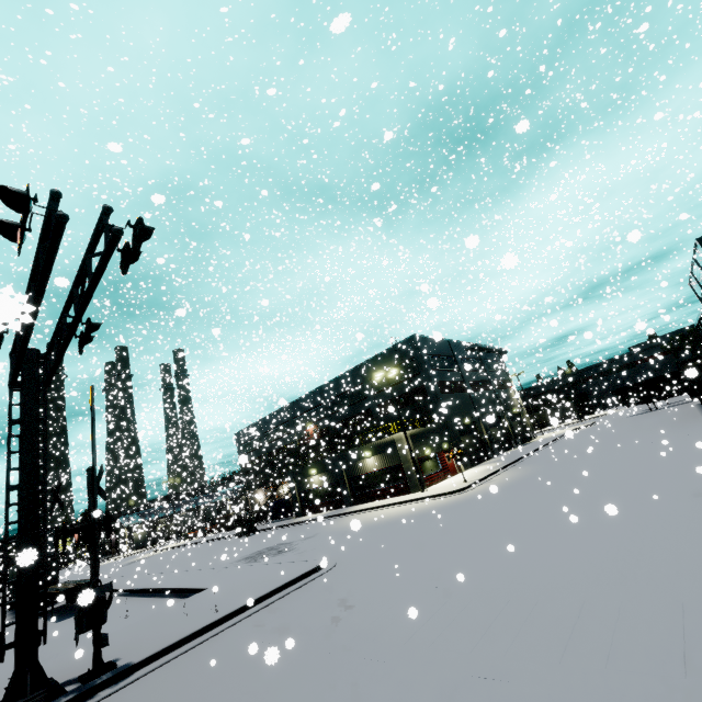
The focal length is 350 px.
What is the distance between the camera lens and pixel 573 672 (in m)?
4.64

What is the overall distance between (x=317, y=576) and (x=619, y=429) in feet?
109

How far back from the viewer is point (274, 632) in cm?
904

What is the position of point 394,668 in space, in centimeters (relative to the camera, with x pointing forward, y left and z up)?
(593, -73, -536)

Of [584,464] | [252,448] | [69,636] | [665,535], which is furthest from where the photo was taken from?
[252,448]

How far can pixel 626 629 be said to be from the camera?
5188 millimetres

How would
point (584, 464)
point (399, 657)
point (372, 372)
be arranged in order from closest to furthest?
point (399, 657) < point (584, 464) < point (372, 372)

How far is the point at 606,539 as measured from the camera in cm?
868

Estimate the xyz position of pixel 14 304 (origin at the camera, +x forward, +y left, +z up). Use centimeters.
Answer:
(96, 92, 13)

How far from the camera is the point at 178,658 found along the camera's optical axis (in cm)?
922

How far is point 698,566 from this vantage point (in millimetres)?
6285

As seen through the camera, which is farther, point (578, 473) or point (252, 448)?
point (252, 448)

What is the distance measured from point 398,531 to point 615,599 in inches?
469

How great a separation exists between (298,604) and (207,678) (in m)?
3.41

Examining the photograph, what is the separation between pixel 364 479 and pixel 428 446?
6.65 metres

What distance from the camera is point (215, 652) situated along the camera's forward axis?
8914 mm

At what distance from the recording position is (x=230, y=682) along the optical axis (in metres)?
7.11

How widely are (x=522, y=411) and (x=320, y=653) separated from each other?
5313cm

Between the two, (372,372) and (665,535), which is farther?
(372,372)

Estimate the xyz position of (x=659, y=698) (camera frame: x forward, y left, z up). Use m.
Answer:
(3.90, -3.43, -3.86)

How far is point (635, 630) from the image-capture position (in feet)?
16.8

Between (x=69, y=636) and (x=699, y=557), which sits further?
(x=69, y=636)

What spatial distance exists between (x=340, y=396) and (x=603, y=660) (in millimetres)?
41922
